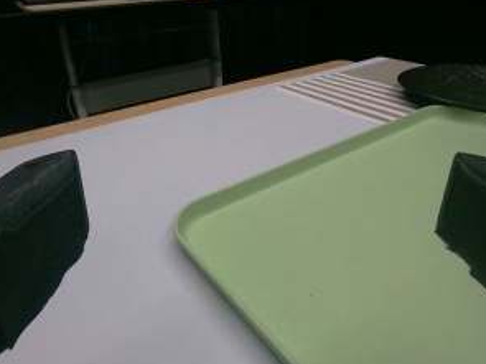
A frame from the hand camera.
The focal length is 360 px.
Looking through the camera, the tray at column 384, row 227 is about 10 inches away.
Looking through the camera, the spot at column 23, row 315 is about 3 inches away.
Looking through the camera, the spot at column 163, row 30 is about 74 inches away.
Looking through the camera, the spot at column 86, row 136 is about 17 inches away.
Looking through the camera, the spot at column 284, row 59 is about 80 inches away.
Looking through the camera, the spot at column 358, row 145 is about 15 inches away.
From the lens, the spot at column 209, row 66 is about 71 inches away.
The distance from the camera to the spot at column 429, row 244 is 10 inches.
